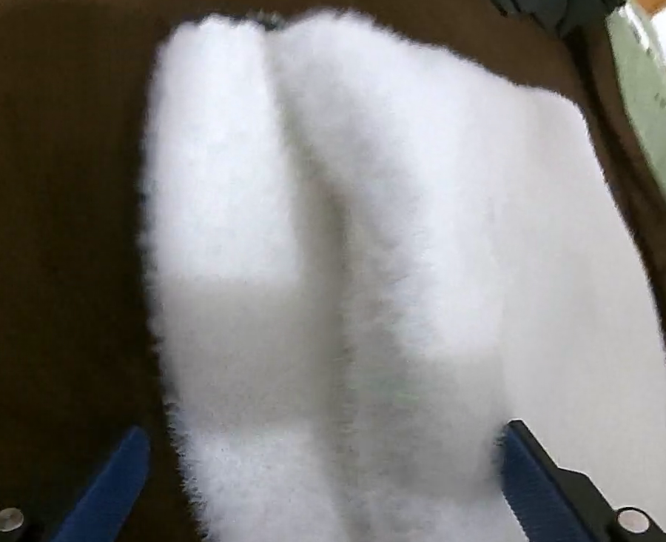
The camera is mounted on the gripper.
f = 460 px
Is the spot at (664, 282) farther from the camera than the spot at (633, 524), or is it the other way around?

The spot at (664, 282)

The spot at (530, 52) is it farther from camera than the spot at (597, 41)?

No

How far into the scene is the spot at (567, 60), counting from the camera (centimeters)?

Around 62.2 cm

